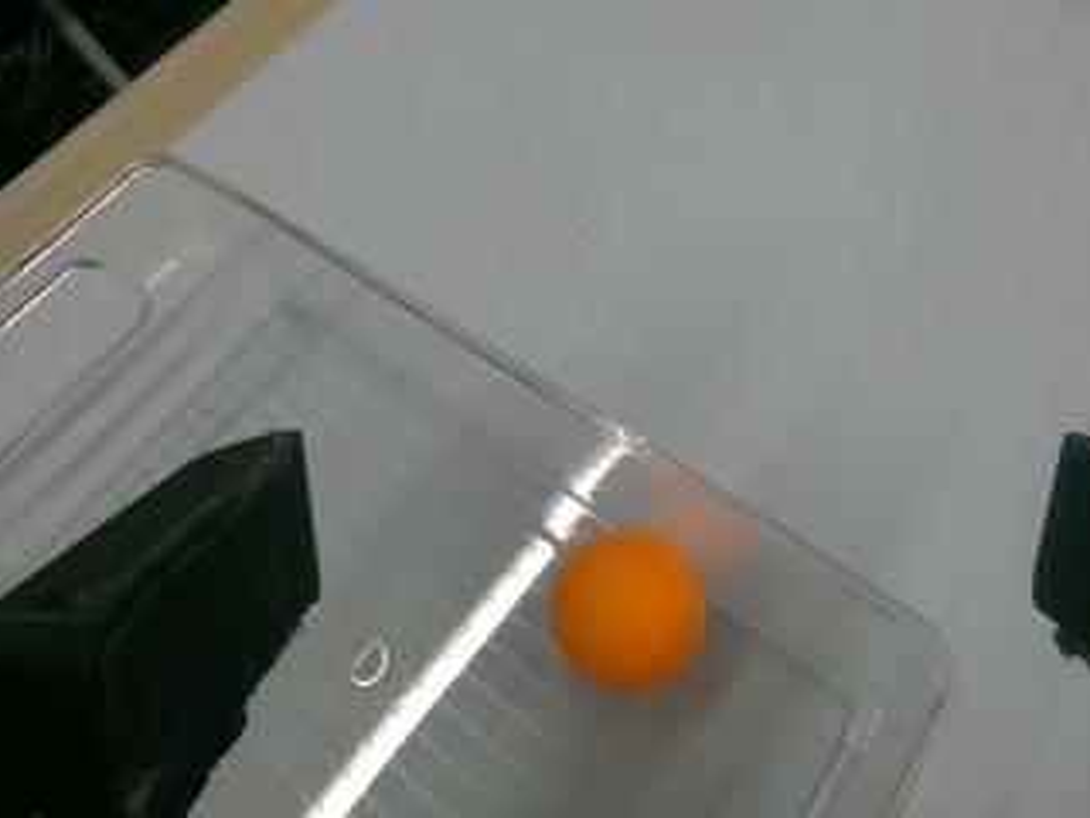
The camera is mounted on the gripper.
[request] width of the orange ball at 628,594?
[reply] Approximately 0.039 metres.
